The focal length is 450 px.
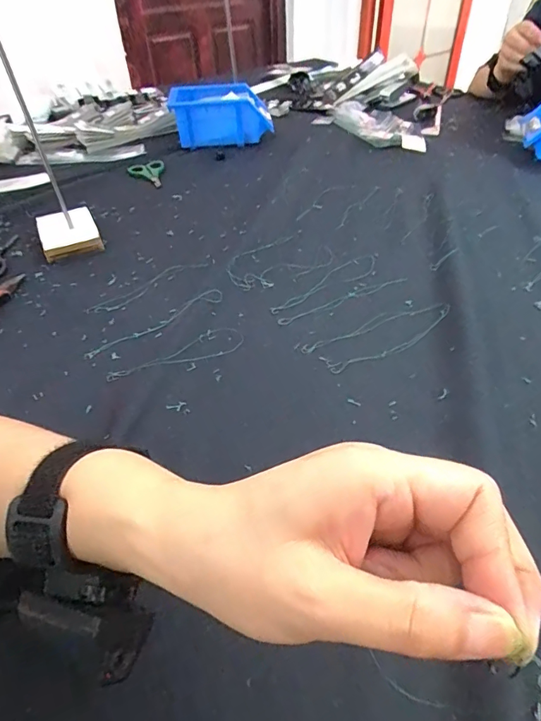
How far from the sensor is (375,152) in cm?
77.5

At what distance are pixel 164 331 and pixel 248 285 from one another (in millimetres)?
112

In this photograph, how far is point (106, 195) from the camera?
686 millimetres

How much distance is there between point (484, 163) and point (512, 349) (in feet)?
1.559

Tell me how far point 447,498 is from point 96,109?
40.70 inches

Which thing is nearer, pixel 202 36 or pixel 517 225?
pixel 517 225

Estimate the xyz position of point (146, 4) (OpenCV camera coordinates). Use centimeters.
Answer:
(-46.9, -135.4, 170.5)

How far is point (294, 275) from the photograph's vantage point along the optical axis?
51.3 cm

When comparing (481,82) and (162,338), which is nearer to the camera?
(162,338)

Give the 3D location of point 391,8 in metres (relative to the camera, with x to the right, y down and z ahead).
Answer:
(0.593, -1.726, 2.201)

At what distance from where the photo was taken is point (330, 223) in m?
0.604

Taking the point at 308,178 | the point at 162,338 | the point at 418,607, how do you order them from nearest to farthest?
the point at 418,607 → the point at 162,338 → the point at 308,178

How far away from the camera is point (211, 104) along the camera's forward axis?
2.626 ft

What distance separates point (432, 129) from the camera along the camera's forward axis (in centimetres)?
89.4

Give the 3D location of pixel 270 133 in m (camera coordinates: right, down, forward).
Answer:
(0.001, -0.415, 0.820)

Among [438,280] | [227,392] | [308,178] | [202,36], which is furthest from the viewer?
[202,36]

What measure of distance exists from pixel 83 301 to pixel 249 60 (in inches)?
85.90

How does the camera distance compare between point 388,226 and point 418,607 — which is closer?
point 418,607

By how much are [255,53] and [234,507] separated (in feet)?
8.411

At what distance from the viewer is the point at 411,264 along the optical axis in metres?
0.523

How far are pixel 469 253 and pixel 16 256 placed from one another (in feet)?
1.840

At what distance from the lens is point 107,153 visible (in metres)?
0.825

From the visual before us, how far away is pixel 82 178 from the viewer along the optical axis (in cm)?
72.8
